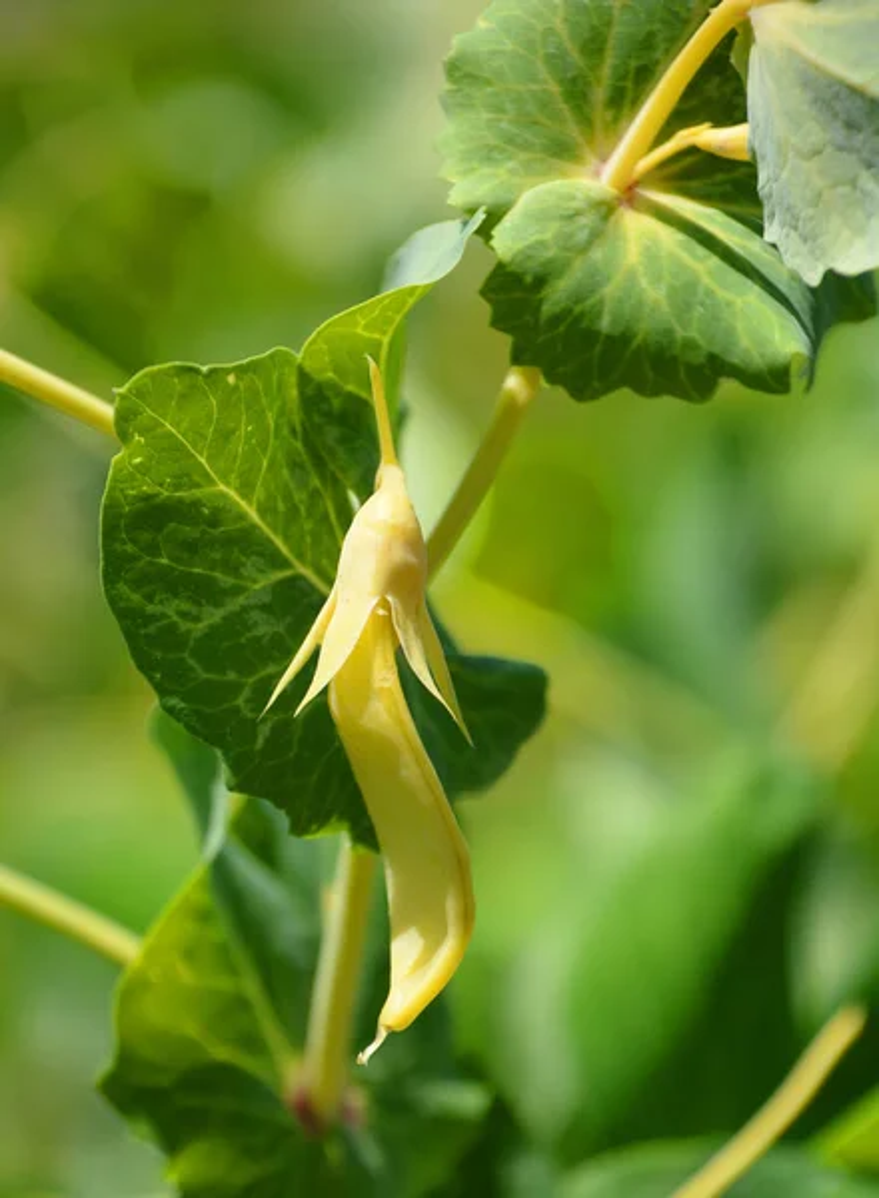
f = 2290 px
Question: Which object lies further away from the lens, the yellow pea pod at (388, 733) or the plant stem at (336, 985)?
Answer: Probably the plant stem.

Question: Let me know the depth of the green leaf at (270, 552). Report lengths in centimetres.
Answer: It's about 21.4 cm away.

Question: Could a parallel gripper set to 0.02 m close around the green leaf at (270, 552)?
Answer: No

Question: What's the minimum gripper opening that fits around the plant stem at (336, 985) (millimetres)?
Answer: I'd put it at 5 mm.

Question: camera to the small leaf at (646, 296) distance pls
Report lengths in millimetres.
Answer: About 216 mm from the camera.

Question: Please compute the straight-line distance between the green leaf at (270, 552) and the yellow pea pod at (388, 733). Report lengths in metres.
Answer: About 0.029 m.

